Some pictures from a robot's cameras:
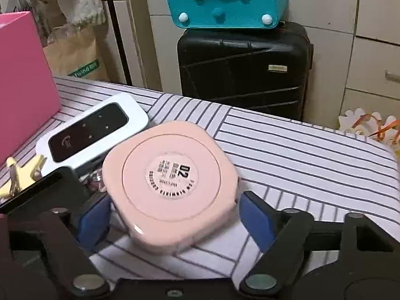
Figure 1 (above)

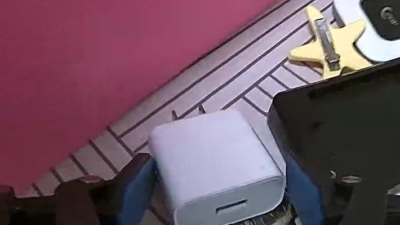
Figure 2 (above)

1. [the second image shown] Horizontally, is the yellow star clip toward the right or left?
right
